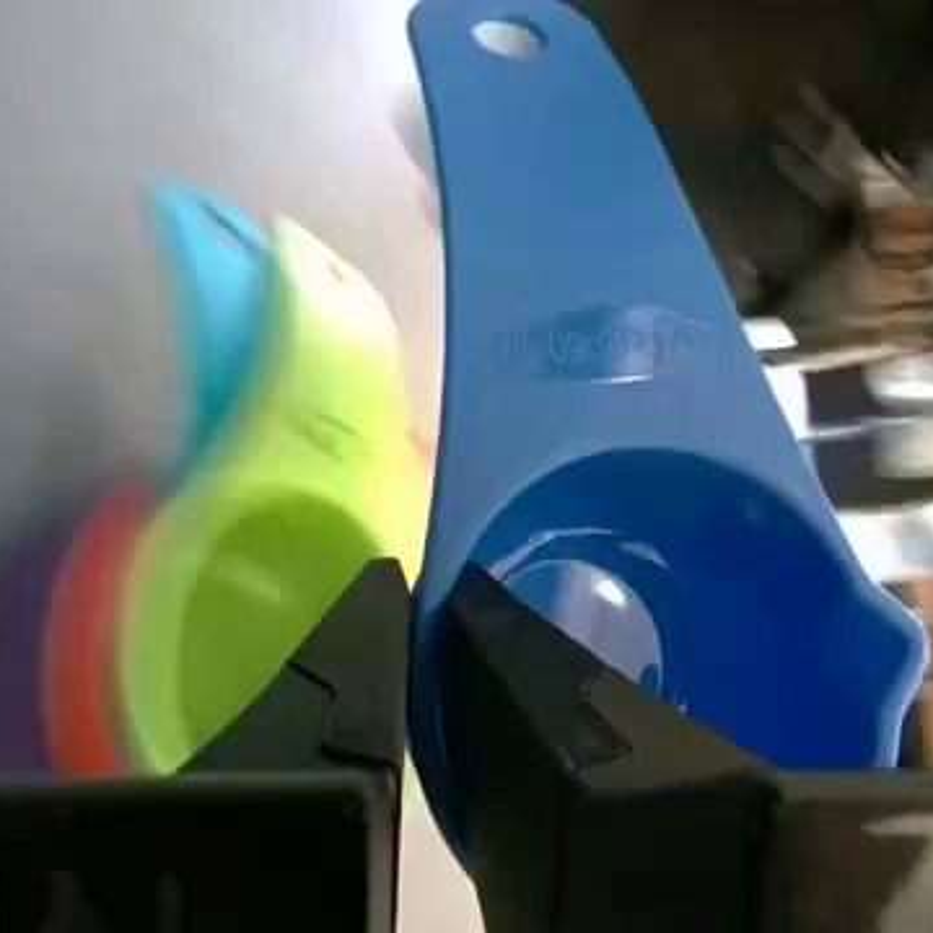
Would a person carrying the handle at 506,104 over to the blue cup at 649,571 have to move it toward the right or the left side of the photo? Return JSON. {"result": "right"}
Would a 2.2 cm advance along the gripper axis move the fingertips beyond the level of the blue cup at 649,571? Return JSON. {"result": true}
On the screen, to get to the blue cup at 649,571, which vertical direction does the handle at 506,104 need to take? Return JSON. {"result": "down"}
